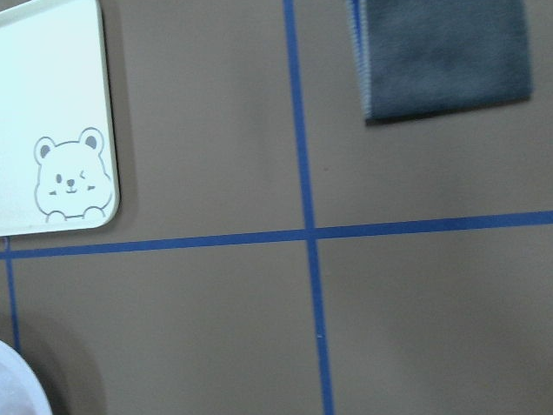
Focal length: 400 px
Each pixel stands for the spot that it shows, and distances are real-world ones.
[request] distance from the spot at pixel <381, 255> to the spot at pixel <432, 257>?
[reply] The estimated distance from the spot at pixel <432, 257> to the spot at pixel <381, 255> is 4.1 centimetres.
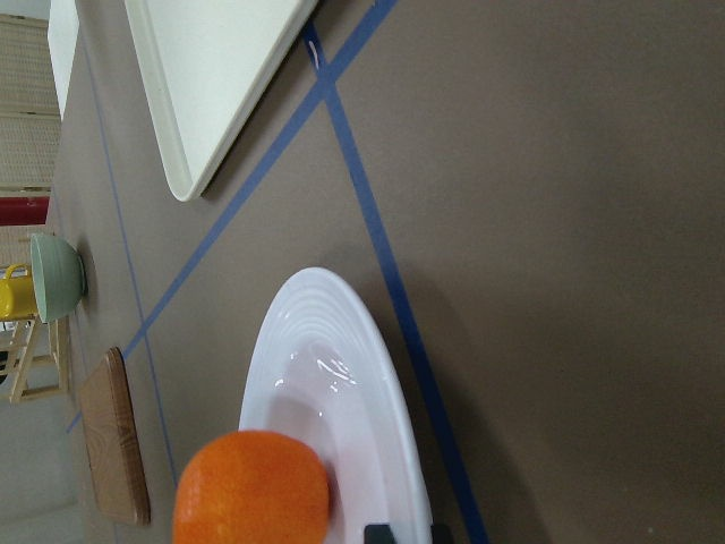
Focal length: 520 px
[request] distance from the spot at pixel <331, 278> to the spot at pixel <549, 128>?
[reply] The estimated distance from the spot at pixel <549, 128> to the spot at pixel <331, 278> is 10.0 centimetres.
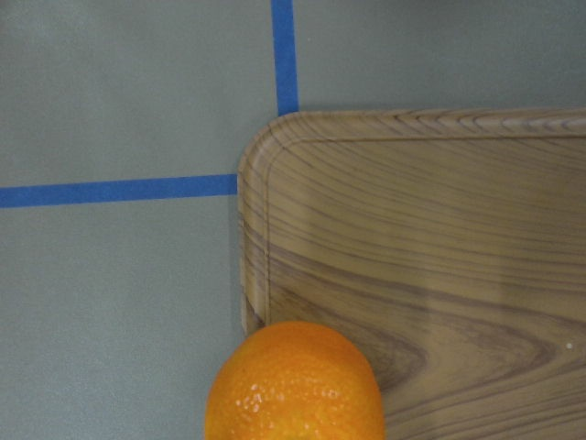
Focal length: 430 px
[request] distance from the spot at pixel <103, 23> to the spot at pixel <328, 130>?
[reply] The estimated distance from the spot at pixel <328, 130> to the spot at pixel <103, 23> is 11.6 centimetres.
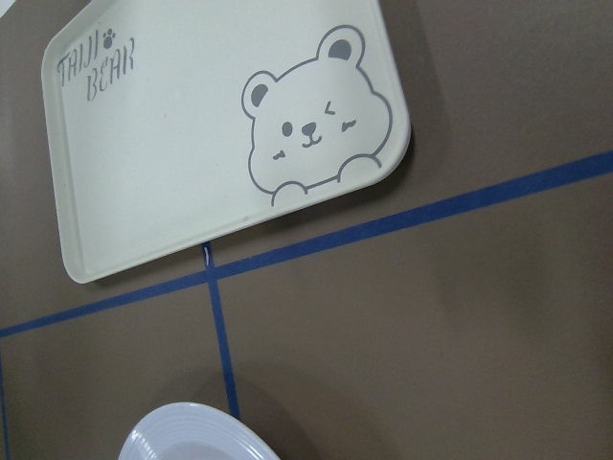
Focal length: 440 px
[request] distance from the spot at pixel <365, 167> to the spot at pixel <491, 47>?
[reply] The estimated distance from the spot at pixel <491, 47> to the spot at pixel <365, 167> is 9.0 centimetres.
